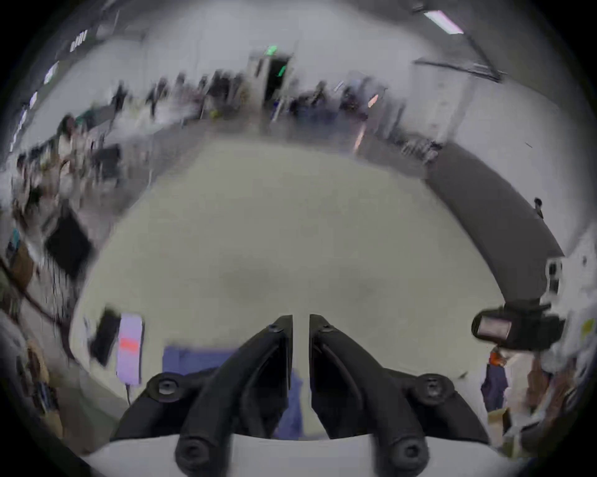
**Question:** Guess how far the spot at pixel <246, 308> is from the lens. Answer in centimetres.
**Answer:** It's about 41.4cm away.

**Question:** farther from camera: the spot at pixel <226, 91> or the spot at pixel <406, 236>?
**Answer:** The spot at pixel <226, 91> is deeper.

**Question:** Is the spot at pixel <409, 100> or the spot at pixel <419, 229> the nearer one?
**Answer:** Closer: the spot at pixel <419, 229>

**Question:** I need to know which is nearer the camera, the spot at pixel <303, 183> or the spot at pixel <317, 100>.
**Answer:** The nearer one is the spot at pixel <303, 183>.

